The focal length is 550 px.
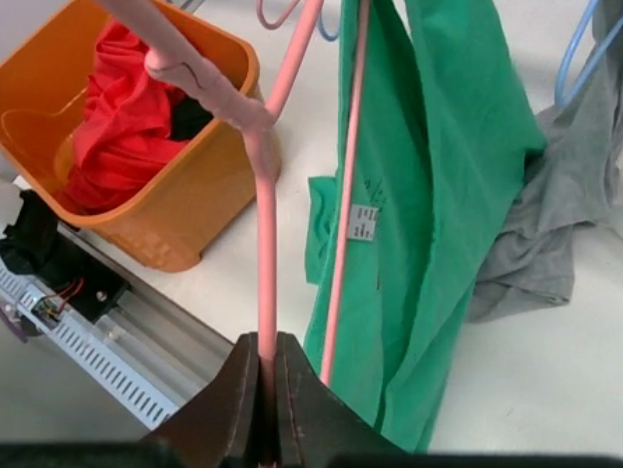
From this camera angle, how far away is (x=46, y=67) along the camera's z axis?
2.522 feet

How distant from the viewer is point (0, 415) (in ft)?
2.113

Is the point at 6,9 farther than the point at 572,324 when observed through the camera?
Yes

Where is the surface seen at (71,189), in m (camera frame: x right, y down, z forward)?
(-0.309, -0.058, 0.688)

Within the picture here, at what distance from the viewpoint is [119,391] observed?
614mm

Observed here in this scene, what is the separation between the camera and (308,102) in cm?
77.3

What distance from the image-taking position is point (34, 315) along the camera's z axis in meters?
0.709

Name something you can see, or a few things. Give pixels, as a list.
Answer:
- pink hanger [266, 243]

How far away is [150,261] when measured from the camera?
0.637 m

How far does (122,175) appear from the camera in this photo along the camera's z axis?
2.116 feet

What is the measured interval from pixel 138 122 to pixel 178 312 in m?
0.228

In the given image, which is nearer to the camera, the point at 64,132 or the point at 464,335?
the point at 464,335

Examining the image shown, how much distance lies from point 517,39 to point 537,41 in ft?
0.076

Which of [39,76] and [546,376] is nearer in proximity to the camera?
[546,376]

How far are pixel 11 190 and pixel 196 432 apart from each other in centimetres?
60.4

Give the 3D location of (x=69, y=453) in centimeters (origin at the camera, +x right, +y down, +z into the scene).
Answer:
(-1.5, 1.4, 3.2)

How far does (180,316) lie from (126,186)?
0.557ft

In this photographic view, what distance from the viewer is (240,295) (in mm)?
641
